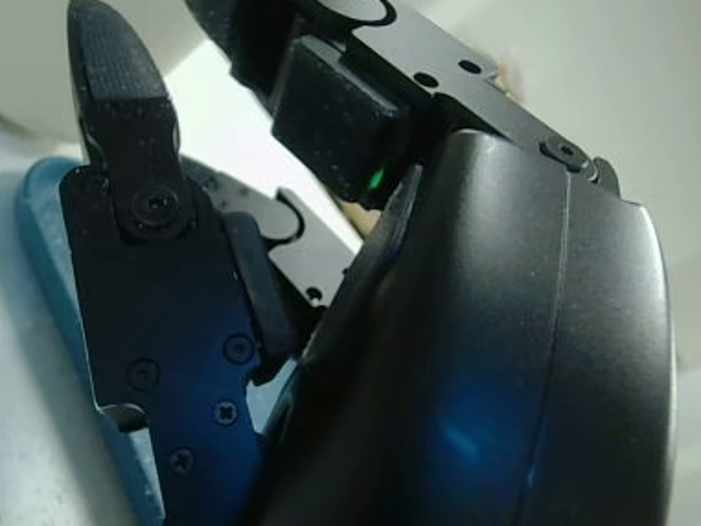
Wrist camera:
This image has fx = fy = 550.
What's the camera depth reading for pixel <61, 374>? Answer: That's 0.185 m.
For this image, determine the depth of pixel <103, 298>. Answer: Estimated at 0.078 m.
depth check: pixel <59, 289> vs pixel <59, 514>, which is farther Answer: Pixel <59, 289> is the more distant one.
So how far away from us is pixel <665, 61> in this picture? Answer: It's 3.165 m away.
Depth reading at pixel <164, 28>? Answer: Pixel <164, 28> sits about 0.226 m away.
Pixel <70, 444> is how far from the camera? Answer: Approximately 0.173 m.
